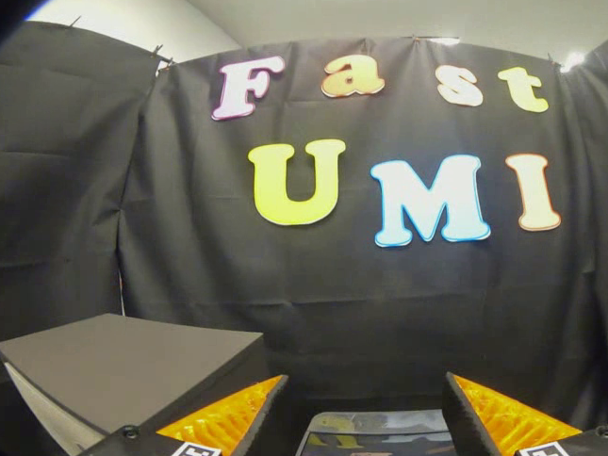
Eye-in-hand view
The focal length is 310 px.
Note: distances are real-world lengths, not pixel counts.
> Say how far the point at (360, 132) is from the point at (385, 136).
8.4 cm
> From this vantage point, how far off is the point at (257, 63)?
109.1 cm
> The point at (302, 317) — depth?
93.4 cm
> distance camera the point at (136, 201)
96.6 cm
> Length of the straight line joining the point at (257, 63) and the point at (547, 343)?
160.6 cm
